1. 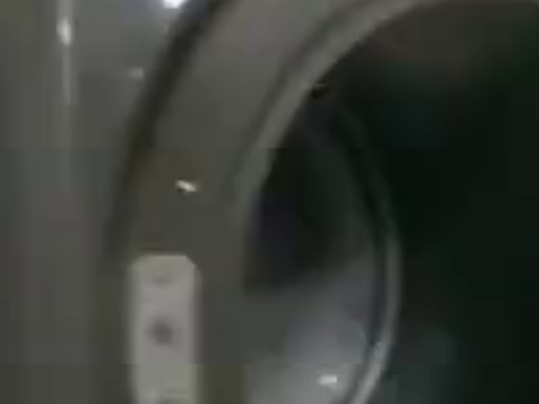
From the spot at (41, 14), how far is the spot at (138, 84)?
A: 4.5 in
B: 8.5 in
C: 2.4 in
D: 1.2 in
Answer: C
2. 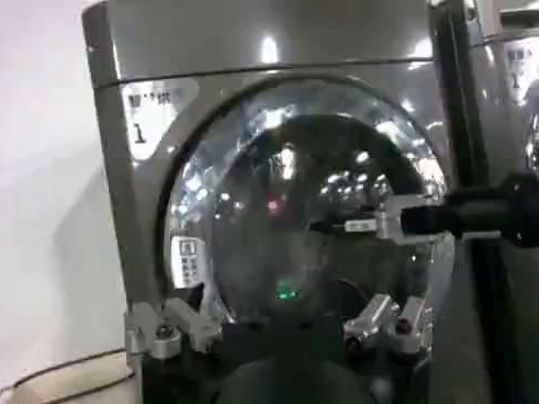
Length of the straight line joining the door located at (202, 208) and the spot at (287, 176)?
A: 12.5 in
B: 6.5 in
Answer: B
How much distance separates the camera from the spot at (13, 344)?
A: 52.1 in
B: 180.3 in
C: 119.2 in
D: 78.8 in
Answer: A
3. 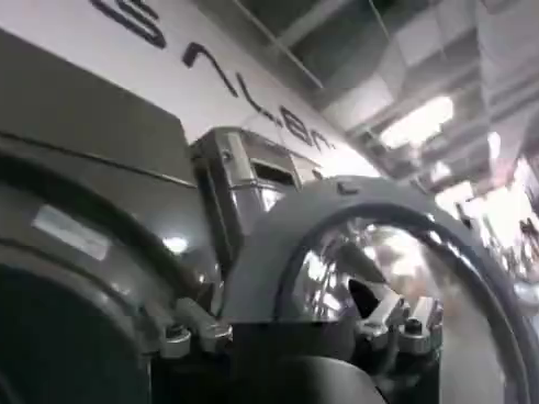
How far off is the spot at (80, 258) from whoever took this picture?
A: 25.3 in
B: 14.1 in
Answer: B
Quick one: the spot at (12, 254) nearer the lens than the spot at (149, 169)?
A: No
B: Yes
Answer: B
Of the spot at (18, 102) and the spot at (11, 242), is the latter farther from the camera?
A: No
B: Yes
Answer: A
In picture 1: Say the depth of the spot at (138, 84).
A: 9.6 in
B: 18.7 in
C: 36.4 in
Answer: B
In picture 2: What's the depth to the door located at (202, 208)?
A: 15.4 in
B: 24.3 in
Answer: B
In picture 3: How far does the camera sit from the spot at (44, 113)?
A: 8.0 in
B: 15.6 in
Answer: B
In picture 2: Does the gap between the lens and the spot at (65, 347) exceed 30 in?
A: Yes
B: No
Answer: A
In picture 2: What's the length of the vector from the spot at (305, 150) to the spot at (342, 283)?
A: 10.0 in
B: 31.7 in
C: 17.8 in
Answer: A
